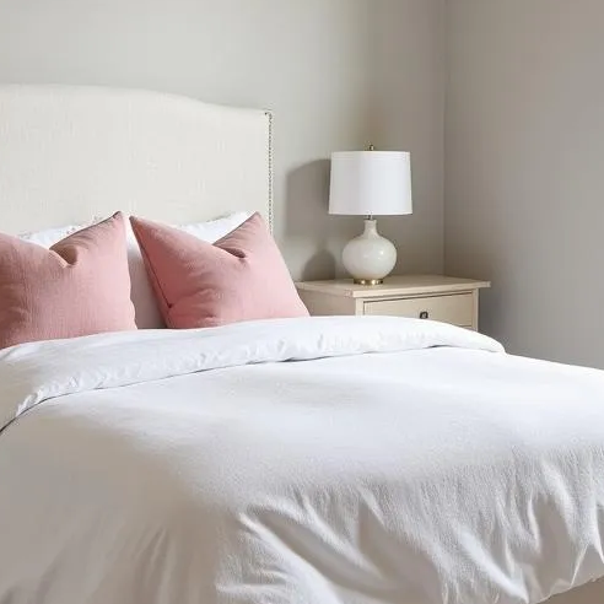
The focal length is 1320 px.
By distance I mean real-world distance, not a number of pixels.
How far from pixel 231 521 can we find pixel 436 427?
60cm

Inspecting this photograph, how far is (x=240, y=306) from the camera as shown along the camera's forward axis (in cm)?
394

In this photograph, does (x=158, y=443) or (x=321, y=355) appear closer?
(x=158, y=443)

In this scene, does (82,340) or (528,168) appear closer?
(82,340)

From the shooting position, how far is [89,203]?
4.31m

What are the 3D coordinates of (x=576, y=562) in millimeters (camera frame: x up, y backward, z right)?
(-535, -2752, 565)

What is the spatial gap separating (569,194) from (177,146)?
1.47m

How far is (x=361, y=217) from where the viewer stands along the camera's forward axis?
17.1 feet

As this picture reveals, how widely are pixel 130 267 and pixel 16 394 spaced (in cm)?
119

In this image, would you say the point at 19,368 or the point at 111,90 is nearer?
the point at 19,368

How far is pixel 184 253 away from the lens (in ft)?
13.1

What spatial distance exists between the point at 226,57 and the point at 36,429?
2311 millimetres

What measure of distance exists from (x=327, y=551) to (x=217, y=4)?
2.79 metres

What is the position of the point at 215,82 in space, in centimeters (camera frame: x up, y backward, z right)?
(80, -474, -31)

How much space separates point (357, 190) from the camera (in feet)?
15.7

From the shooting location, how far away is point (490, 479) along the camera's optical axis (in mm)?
2661

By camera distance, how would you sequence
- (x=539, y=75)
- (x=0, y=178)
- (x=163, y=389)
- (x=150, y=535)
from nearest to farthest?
(x=150, y=535) < (x=163, y=389) < (x=0, y=178) < (x=539, y=75)

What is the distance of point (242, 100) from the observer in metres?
4.82

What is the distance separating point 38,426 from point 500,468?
37.8 inches

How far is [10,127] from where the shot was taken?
13.5ft

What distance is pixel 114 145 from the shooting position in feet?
14.3

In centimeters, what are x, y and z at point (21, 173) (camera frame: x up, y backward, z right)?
(41, -415, -89)

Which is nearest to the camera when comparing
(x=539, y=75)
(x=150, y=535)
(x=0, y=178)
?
(x=150, y=535)
